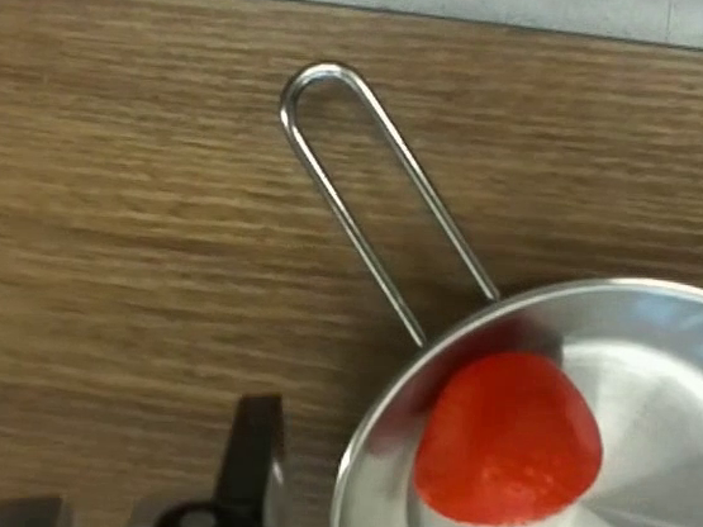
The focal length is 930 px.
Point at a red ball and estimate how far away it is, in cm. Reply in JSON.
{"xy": [511, 450], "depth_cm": 21.3}
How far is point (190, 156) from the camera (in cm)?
23.3
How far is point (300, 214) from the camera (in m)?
0.24
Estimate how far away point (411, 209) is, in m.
0.24
